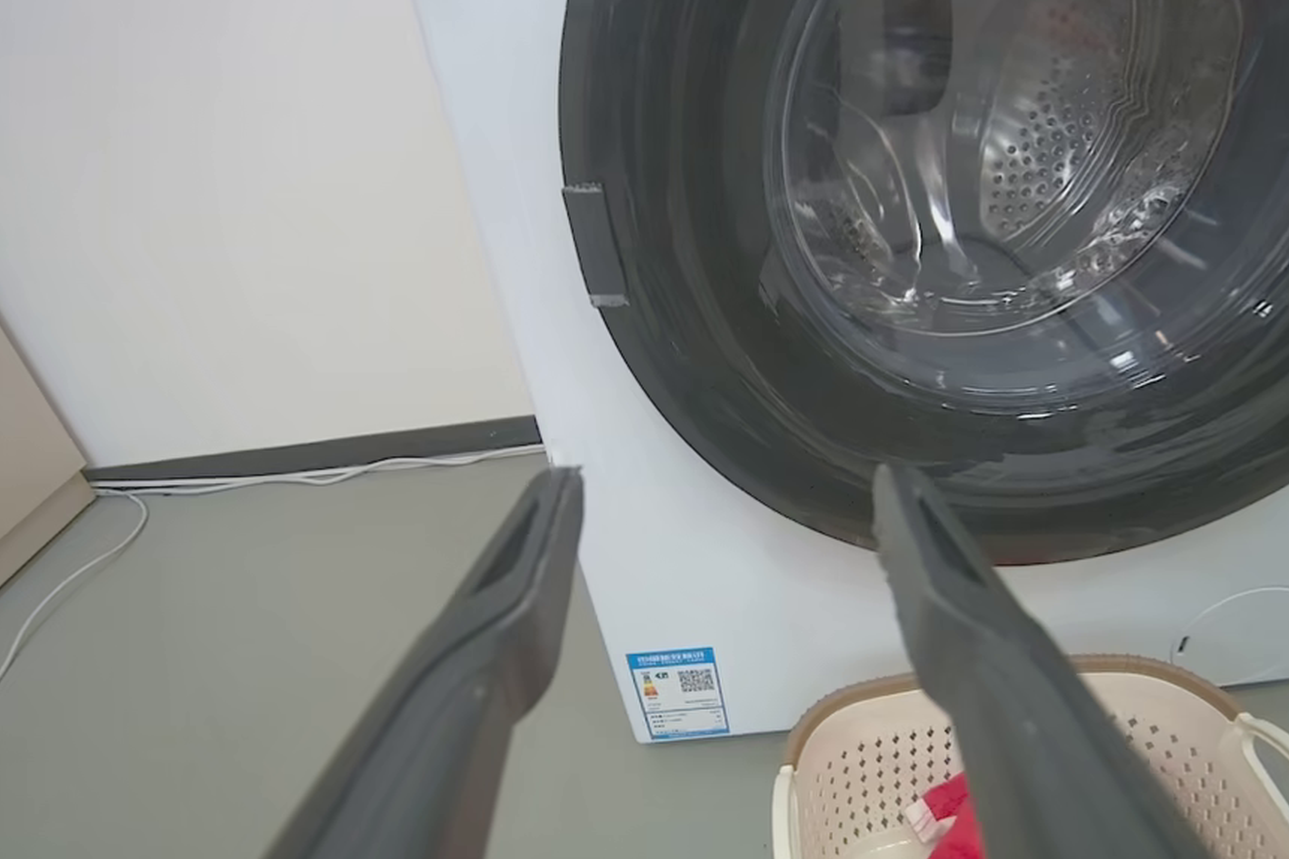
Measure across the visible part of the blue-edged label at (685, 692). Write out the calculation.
True span ≈ 7.1 cm
Edge pixels: (636, 698), (721, 689)
Apparent span = √((721 − 636)² + (698 − 689)²) = 85 px
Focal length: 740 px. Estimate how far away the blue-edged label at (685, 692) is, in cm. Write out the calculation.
Distance = focal length × true span / apparent span = 740 × 7.1 / 85 = 61.8 cm
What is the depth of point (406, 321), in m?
1.104
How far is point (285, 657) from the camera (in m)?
0.841
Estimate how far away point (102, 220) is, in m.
1.025
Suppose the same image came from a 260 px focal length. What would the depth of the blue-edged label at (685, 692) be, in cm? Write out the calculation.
Distance = focal length × true span / apparent span = 260 × 7.1 / 85 = 21.7 cm
